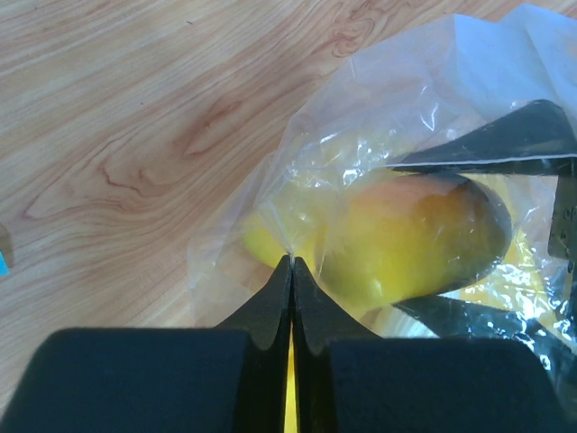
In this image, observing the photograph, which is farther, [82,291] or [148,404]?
[82,291]

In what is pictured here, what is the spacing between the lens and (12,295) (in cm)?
16.9

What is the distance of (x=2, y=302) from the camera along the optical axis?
0.549ft

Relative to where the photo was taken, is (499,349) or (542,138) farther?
(542,138)

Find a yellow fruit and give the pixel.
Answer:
(266, 244)

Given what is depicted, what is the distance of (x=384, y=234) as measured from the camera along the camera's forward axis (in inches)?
5.76

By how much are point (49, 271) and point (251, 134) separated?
0.436 ft

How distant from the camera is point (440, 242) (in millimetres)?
147

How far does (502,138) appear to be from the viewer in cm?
13.1

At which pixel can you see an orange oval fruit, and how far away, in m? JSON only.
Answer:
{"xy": [406, 239], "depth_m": 0.146}

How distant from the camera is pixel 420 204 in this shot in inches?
5.93

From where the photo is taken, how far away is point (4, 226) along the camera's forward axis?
0.165 meters

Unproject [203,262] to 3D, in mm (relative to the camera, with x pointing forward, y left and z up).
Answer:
(214, 55, -27)

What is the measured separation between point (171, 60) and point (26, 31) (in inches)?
2.54

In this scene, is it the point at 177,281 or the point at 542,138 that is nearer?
the point at 542,138

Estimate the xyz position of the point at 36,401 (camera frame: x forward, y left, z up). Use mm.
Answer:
(29, 21, -15)

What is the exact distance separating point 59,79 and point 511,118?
0.202 metres

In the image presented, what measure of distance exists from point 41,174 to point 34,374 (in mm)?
176

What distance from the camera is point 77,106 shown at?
174 millimetres
